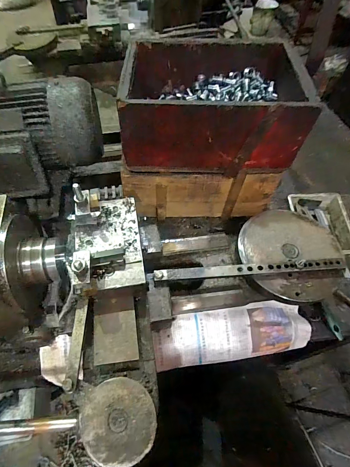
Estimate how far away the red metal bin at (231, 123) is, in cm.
58.0
